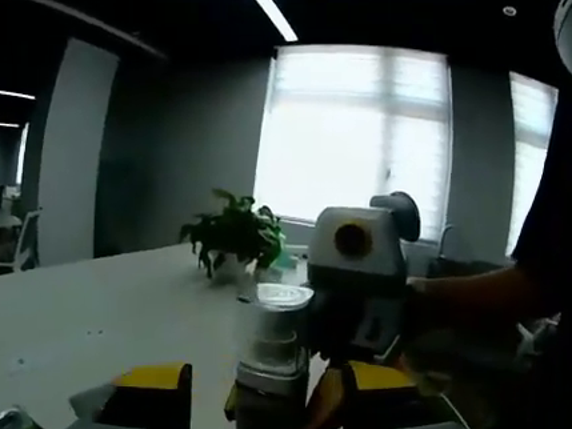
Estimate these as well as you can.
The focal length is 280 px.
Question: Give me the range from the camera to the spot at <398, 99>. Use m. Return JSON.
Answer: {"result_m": 2.307}

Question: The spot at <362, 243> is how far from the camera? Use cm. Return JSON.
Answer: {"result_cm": 19.2}

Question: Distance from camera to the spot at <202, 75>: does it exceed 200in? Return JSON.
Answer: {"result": false}

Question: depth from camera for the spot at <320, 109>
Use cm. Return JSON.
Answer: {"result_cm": 255.1}

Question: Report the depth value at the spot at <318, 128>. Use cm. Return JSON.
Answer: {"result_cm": 256.2}

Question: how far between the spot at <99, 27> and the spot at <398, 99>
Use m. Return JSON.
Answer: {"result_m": 3.020}

